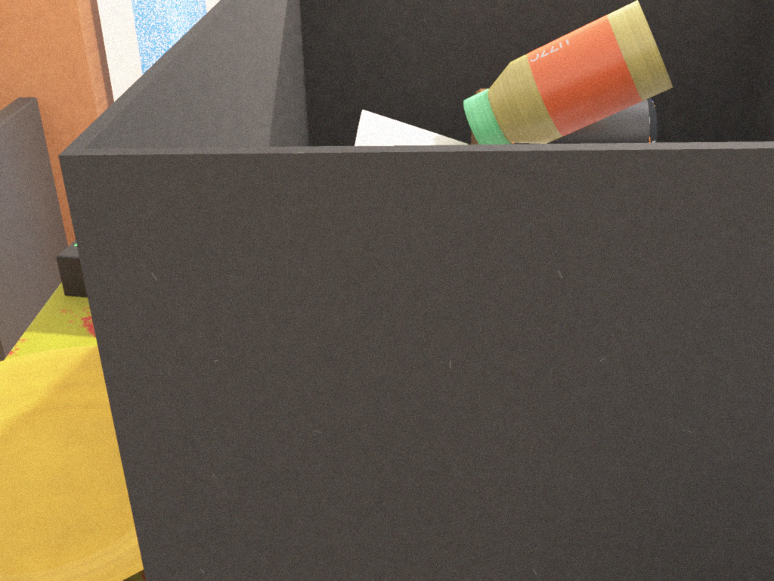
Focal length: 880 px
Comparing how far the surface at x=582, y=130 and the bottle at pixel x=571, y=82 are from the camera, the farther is the surface at x=582, y=130.
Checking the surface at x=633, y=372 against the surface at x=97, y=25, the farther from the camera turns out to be the surface at x=97, y=25.
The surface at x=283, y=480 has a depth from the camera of 22 centimetres.
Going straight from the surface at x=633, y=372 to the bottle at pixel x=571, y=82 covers 24 centimetres.
